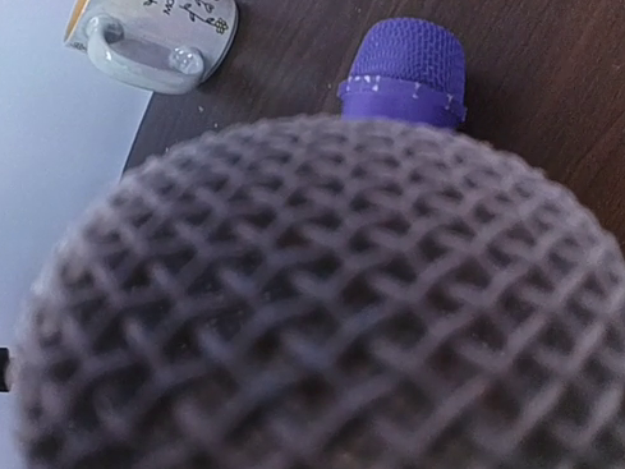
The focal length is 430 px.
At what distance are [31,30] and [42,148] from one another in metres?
0.135

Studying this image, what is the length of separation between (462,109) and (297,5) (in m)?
0.175

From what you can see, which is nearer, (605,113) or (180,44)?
(605,113)

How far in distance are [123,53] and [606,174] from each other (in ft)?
0.922

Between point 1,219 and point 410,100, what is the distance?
0.498 metres

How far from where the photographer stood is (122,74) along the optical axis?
24.7 centimetres

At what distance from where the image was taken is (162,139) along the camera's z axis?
0.383 m

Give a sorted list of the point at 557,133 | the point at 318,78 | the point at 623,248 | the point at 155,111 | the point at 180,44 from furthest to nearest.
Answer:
1. the point at 155,111
2. the point at 180,44
3. the point at 318,78
4. the point at 557,133
5. the point at 623,248

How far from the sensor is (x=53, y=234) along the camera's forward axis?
47.6 centimetres

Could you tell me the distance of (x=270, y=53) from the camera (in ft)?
0.908

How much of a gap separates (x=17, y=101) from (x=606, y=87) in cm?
49.8

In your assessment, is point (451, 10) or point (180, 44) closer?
point (451, 10)

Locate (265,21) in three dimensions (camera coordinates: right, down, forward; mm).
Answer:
(-35, -156, 290)

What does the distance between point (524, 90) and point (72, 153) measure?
18.31 inches

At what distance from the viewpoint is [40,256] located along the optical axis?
1.572ft

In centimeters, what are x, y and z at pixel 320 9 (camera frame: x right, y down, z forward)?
(0.4, -14.1, 24.7)

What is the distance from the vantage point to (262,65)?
11.04 inches

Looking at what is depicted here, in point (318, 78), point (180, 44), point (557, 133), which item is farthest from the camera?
point (180, 44)

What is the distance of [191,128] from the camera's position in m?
0.340

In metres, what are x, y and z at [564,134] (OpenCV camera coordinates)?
(0.091, -0.037, 0.136)

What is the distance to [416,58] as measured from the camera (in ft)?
0.450

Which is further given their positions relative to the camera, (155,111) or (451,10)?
(155,111)

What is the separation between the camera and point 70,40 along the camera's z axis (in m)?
0.252
